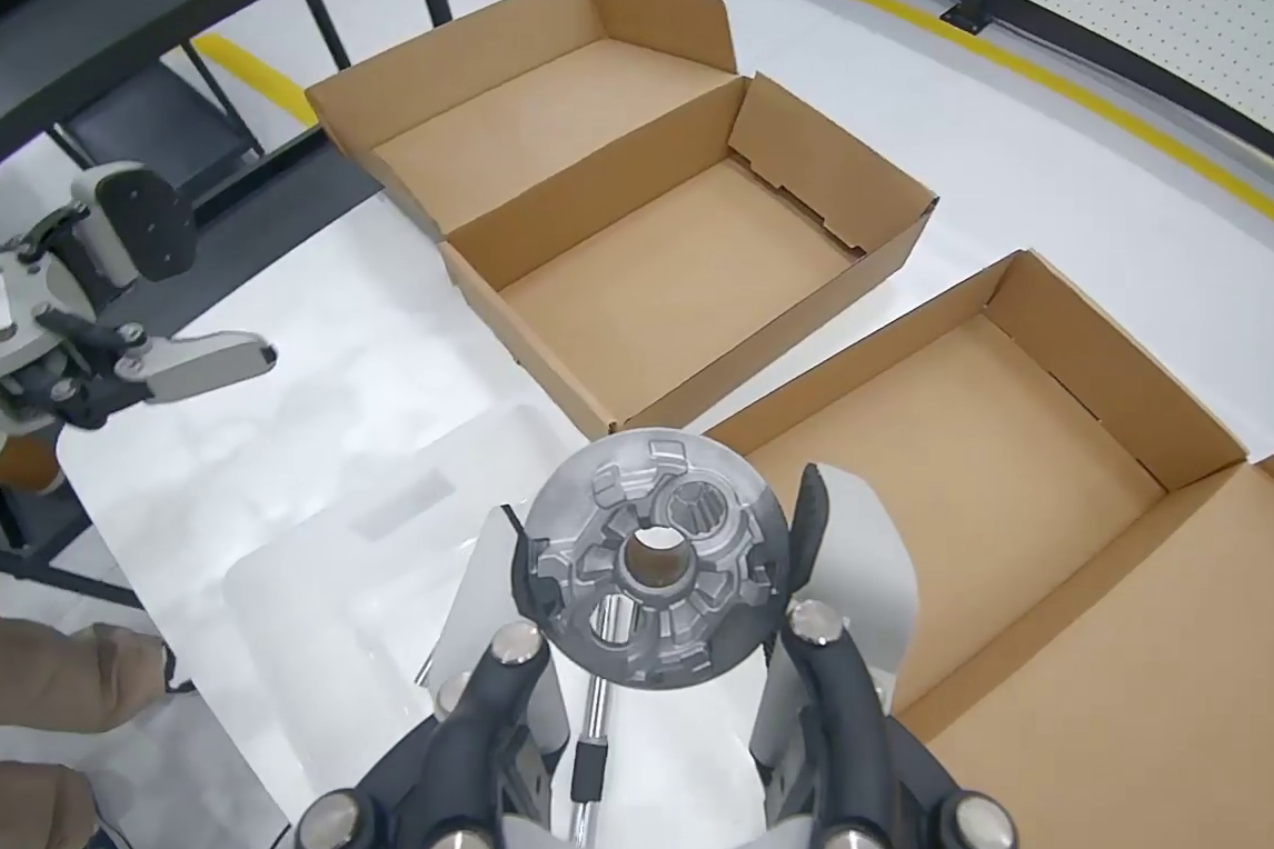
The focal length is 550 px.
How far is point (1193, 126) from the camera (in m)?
1.18
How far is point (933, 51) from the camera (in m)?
1.29
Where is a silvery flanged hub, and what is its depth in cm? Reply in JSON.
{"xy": [656, 533], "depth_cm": 10.9}
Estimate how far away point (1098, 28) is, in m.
1.17
